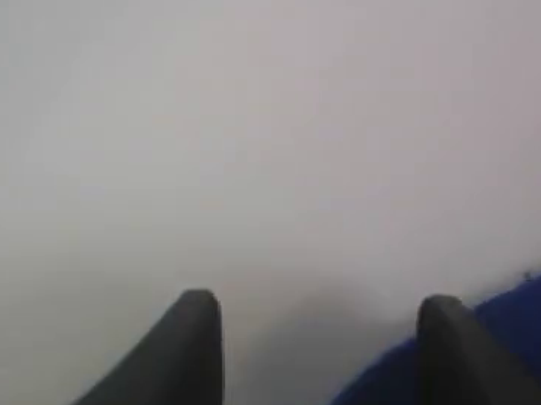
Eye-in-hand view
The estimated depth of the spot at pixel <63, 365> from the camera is fourteen centimetres.
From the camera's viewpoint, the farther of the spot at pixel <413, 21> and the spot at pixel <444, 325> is the spot at pixel <413, 21>.
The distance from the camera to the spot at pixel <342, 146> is fourteen centimetres.
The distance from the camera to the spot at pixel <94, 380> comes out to fourteen centimetres.
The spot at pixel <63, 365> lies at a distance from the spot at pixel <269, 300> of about four centimetres.
